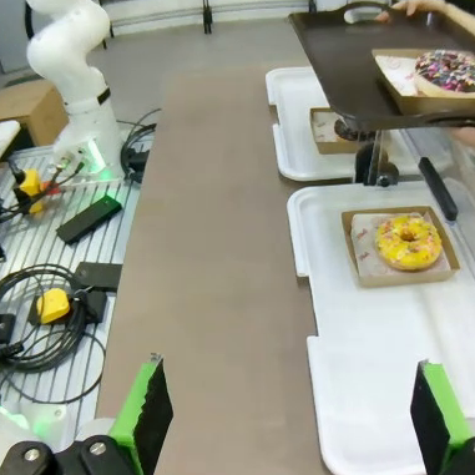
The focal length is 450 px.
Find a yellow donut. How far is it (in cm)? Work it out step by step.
Location: (408, 239)
Edges: (375, 243), (440, 243)
Apparent size = 440 − 375 = 65 px
Physical size ≈ 9.3 cm
Distance from the camera = focal length × physical size ÷ apparent size = 450 × 9.3 ÷ 65 = 64.4 cm
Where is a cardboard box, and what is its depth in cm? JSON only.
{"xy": [31, 102], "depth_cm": 243.4}
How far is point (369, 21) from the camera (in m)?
0.723
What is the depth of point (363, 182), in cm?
71.5
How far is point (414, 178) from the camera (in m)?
0.733
